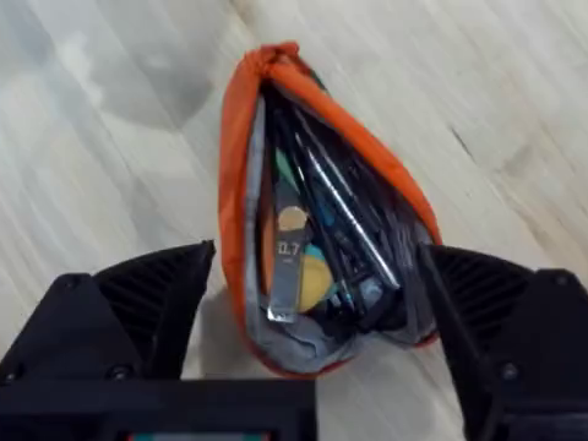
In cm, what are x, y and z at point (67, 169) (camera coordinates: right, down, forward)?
(-17.5, -4.0, 35.4)

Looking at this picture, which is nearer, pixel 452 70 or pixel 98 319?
pixel 98 319

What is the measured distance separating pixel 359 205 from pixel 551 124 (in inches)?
7.30

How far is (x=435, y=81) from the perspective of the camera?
0.36m

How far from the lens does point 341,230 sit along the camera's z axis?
0.32 m

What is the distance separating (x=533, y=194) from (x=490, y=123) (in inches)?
2.63

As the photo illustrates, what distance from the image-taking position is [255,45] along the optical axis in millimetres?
367

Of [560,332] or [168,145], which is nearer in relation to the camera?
[560,332]

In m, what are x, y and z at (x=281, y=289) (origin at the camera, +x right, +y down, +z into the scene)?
(-0.008, 0.046, 0.298)

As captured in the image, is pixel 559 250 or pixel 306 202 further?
pixel 559 250

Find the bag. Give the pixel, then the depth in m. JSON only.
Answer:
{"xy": [250, 146], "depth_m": 0.275}

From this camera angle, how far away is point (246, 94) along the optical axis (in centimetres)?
28.0

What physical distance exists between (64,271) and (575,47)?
0.45 m

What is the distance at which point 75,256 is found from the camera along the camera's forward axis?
34.6cm

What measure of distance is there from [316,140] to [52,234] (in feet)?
0.70

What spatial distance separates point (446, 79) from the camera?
364mm

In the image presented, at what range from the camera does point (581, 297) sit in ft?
0.42

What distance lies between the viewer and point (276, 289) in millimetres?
298
